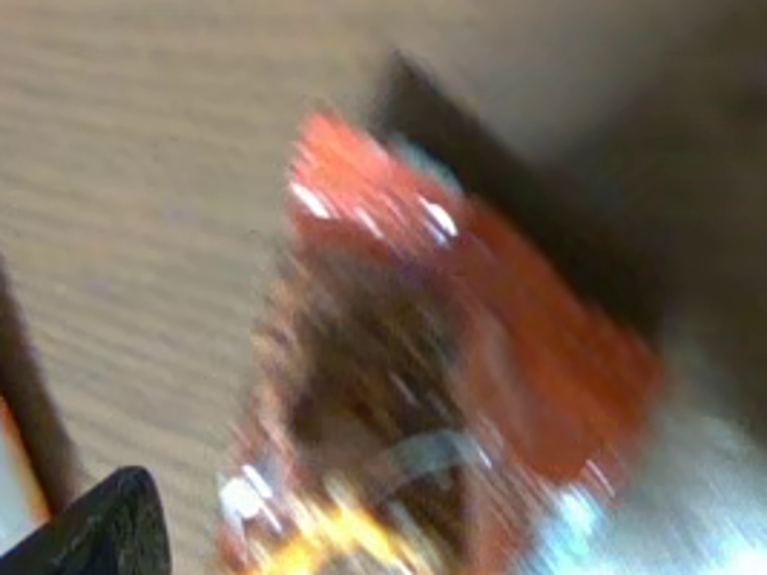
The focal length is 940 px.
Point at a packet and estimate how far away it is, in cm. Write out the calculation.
Pixel: (438, 432)
Edges: (252, 413), (616, 494)
Size in pixels = √((616 − 252)² + (494 − 413)²) = 373 px
Physical size ≈ 4.3 cm
Depth = focal length × physical size ÷ size in pixels = 940 × 4.3 ÷ 373 = 10.8 cm
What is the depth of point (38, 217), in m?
0.159
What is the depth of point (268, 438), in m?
0.110
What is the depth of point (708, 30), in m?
0.099
